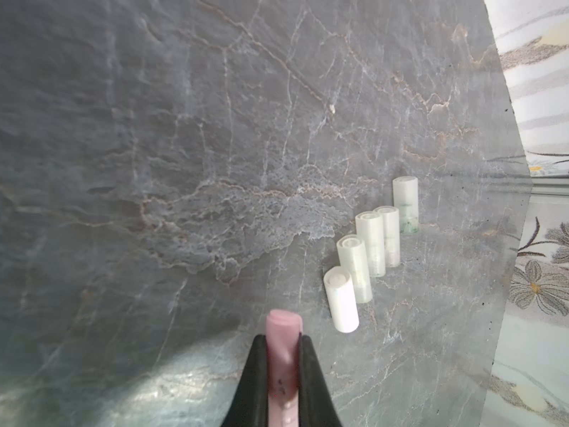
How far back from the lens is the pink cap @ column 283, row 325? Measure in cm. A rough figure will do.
~8 cm.
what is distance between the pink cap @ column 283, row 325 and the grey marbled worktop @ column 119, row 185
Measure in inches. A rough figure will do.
~3 in.
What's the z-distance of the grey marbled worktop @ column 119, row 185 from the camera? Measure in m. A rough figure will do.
~0.07 m.
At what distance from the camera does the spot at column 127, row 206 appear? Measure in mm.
~75 mm.
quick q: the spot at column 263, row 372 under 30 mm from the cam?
No.
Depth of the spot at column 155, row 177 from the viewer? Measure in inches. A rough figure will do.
~3 in.
